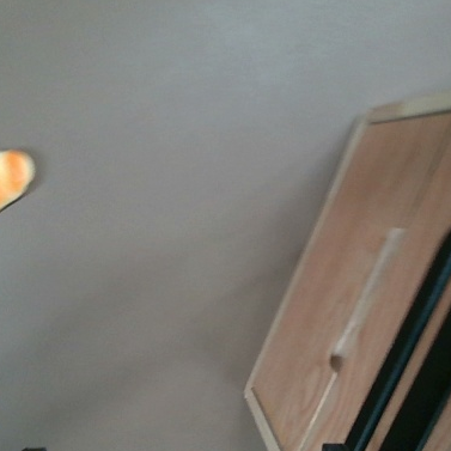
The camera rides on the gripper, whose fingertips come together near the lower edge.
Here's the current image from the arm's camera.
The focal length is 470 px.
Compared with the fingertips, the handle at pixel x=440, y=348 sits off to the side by 0.141 m right.
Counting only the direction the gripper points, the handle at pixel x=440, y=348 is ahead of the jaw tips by 0.101 m.
